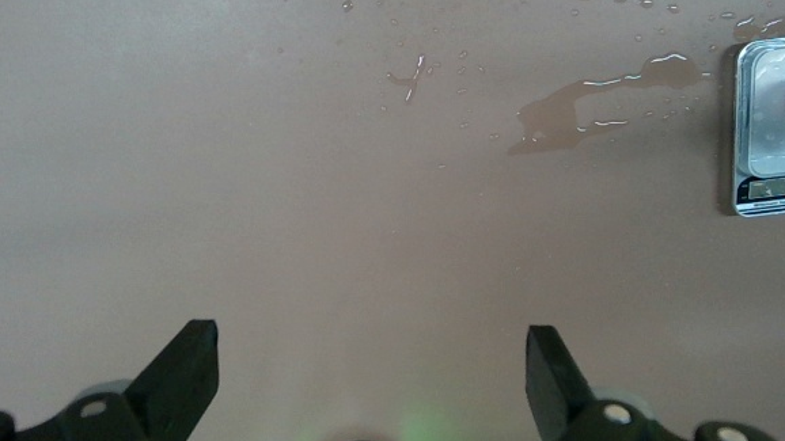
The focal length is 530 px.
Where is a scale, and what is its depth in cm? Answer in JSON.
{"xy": [784, 159], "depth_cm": 57.6}
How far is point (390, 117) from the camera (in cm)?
59.9
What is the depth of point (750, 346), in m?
0.68
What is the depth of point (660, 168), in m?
0.62
